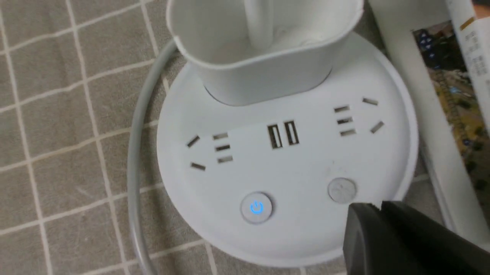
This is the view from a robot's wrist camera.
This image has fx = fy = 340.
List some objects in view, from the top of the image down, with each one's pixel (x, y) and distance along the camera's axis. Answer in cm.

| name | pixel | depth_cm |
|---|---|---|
| white box | [400, 22] | 19.7 |
| white round power strip | [274, 182] | 17.0 |

